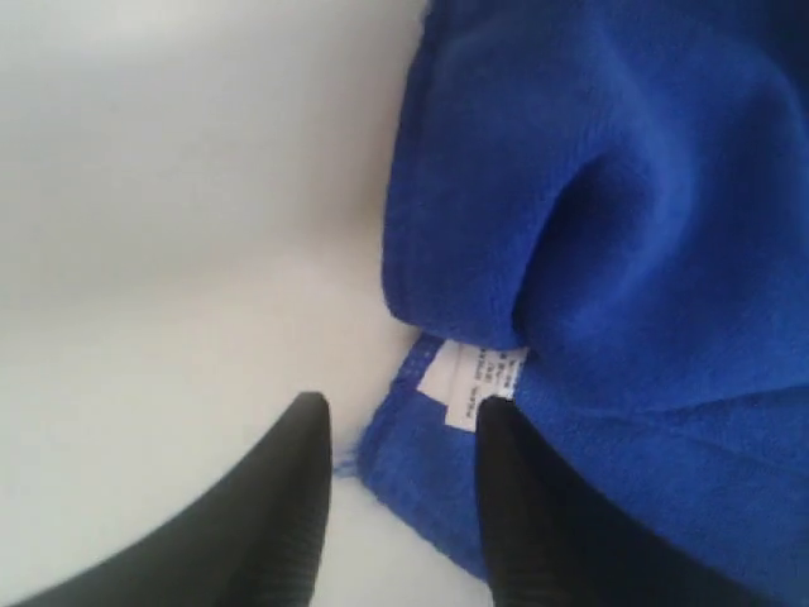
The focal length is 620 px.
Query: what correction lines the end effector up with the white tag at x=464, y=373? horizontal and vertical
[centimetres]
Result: Right by 1.5cm, up by 0.0cm
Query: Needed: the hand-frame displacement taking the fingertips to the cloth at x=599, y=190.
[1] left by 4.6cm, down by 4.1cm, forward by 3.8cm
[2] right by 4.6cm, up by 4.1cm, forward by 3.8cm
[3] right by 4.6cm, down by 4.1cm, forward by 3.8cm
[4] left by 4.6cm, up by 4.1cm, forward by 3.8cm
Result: 2
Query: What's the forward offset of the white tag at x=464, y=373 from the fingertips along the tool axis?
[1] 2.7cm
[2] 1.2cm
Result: 1
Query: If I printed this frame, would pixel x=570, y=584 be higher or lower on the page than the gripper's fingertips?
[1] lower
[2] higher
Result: 1
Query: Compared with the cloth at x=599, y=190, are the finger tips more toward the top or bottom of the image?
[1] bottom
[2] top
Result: 1
